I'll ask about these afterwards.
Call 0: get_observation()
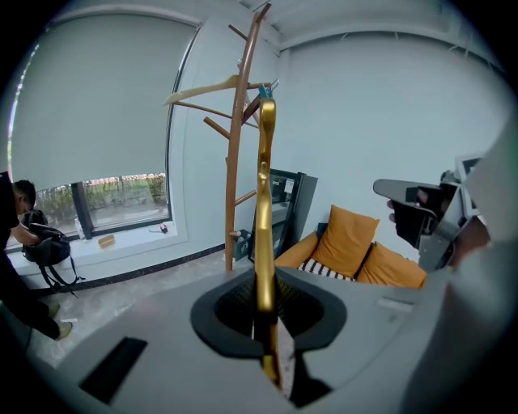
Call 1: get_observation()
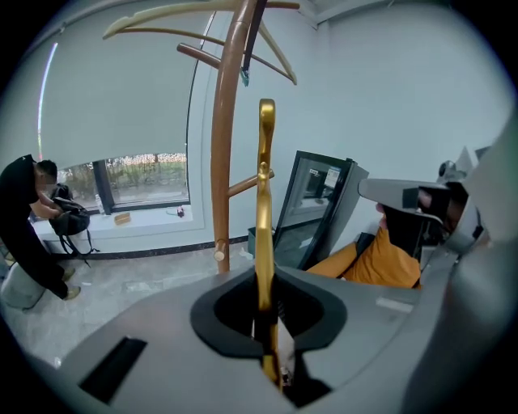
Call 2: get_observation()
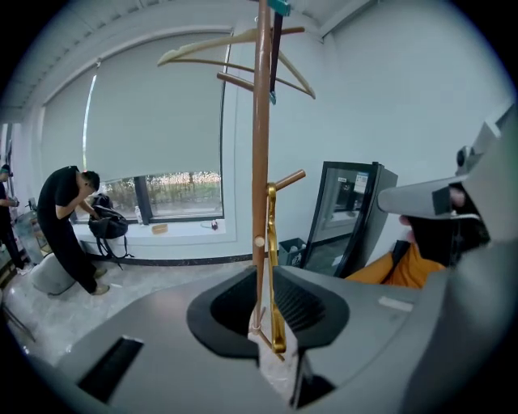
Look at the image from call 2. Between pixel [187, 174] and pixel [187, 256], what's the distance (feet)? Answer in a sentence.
As the crow flies, pixel [187, 174] to pixel [187, 256] is 2.7 feet.

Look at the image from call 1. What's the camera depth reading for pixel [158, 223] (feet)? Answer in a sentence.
The image puts pixel [158, 223] at a depth of 2.8 feet.

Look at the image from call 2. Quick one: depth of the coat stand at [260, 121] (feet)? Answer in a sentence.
Measured from the camera, the coat stand at [260, 121] is 0.7 feet away.

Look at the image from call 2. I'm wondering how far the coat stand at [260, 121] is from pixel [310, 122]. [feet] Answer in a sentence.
The distance of pixel [310, 122] from the coat stand at [260, 121] is about 3.5 feet.

